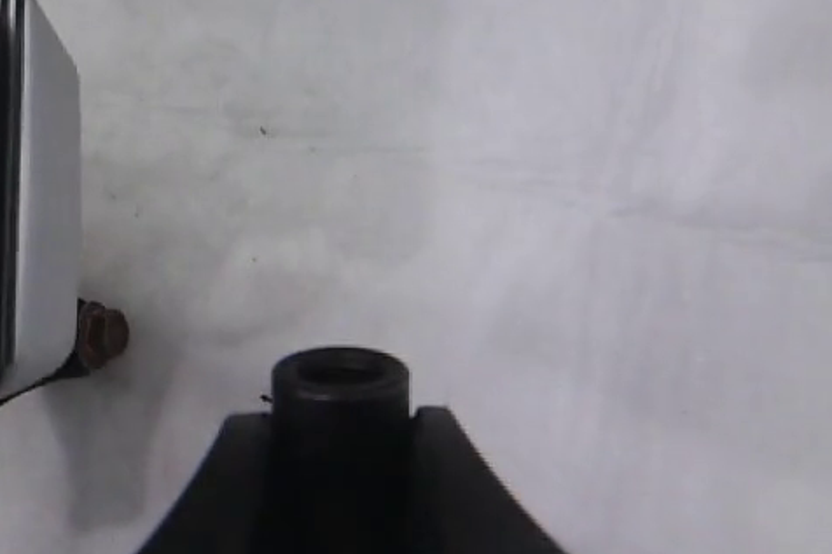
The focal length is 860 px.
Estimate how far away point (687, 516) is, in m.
0.237
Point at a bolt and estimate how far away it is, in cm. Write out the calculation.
Location: (102, 325)
Opposite edges: (100, 368), (104, 307)
Span in pixels = √((104 − 100)² + (368 − 307)²) = 61 px
Actual span ≈ 1.8 cm
Depth = focal length × actual span / span in pixels = 860 × 1.8 / 61 = 25.4 cm
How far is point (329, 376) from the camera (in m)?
0.108
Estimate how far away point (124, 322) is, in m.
0.271
